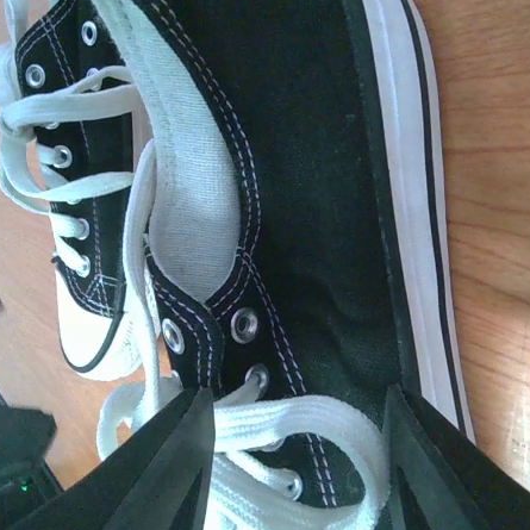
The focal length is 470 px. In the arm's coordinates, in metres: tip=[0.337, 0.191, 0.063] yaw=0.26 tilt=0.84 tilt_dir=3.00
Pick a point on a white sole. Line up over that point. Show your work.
White sole: at (400, 66)
Going straight down, the gripper lands at: (298, 412)
Error right in the picture ≈ -0.001 m
Error up in the picture ≈ 0.073 m
Picture right, in the arm's axes = (cos(yaw), sin(yaw)) = (cos(0.26), sin(0.26)) = (0.966, 0.257)
Picture up, in the arm's axes = (-sin(yaw), cos(yaw)) = (-0.257, 0.966)
Move = error right * picture right + error up * picture up = -0.001 * (0.966, 0.257) + 0.073 * (-0.257, 0.966) = (-0.020, 0.070) m
Target = tip + move = (0.337, 0.191) + (-0.020, 0.070) = (0.317, 0.261) m
Length of the move = sqrt((-0.020)^2 + 0.070^2) = 0.073 m
Lined up to begin with (within 0.02 m)? 0.073 >= 0.02, so no
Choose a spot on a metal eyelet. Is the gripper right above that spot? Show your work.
Metal eyelet: at (243, 325)
Going straight down, the gripper lands at: (298, 412)
Error right in the picture ≈ -0.032 m
Error up in the picture ≈ 0.008 m
Picture right, in the arm's axes = (cos(yaw), sin(yaw)) = (cos(0.26), sin(0.26)) = (0.966, 0.257)
Picture up, in the arm's axes = (-sin(yaw), cos(yaw)) = (-0.257, 0.966)
Move = error right * picture right + error up * picture up = -0.032 * (0.966, 0.257) + 0.008 * (-0.257, 0.966) = (-0.033, 0.000) m
Target = tip + move = (0.337, 0.191) + (-0.033, 0.000) = (0.304, 0.191) m
Length of the move = sqrt((-0.033)^2 + 0.000^2) = 0.033 m
Lined up (within 0.02 m)? 0.033 >= 0.02, so no
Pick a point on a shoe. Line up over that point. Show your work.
Shoe: at (286, 209)
Going straight down, the gripper lands at: (298, 412)
Error right in the picture ≈ -0.027 m
Error up in the picture ≈ 0.039 m
Picture right, in the arm's axes = (cos(yaw), sin(yaw)) = (cos(0.26), sin(0.26)) = (0.966, 0.257)
Picture up, in the arm's axes = (-sin(yaw), cos(yaw)) = (-0.257, 0.966)
Move = error right * picture right + error up * picture up = -0.027 * (0.966, 0.257) + 0.039 * (-0.257, 0.966) = (-0.036, 0.031) m
Target = tip + move = (0.337, 0.191) + (-0.036, 0.031) = (0.301, 0.222) m
Length of the move = sqrt((-0.036)^2 + 0.031^2) = 0.048 m
Lined up to begin with (within 0.02 m)? 0.048 >= 0.02, so no
